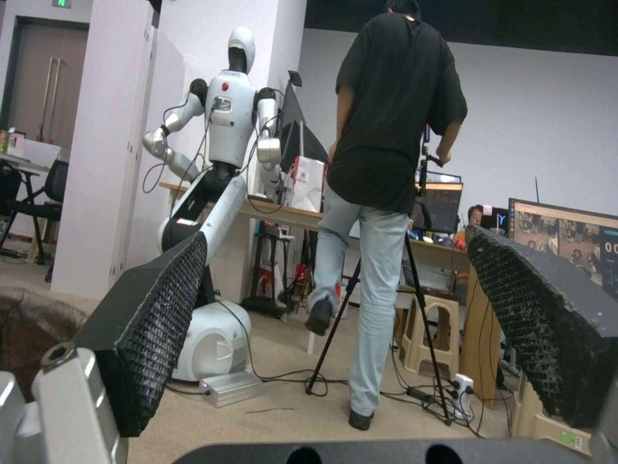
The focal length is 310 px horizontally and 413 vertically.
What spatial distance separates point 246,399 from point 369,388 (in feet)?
1.623

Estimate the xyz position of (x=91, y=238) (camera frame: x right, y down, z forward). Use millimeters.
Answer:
(-1416, 36, 2009)

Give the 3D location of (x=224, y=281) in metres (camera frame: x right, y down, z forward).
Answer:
(-0.708, 0.312, 2.578)

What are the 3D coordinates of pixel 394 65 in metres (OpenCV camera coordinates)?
(0.343, -0.504, 1.263)

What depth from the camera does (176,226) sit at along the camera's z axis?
1.355m

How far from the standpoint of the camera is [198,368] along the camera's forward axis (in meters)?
1.212

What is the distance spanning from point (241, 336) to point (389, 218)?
72.8 centimetres

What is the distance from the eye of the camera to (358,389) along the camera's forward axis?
1.269m

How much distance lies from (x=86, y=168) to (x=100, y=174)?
93 mm

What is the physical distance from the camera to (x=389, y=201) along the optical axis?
126.5cm

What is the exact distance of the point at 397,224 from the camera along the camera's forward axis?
129.8 cm

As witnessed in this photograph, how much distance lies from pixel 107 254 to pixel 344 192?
1629mm

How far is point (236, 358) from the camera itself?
1.301m

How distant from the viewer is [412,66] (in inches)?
49.76

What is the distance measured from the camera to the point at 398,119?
1254mm

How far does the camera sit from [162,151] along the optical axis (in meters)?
1.653

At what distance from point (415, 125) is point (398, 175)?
0.574ft

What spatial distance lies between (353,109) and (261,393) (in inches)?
38.30
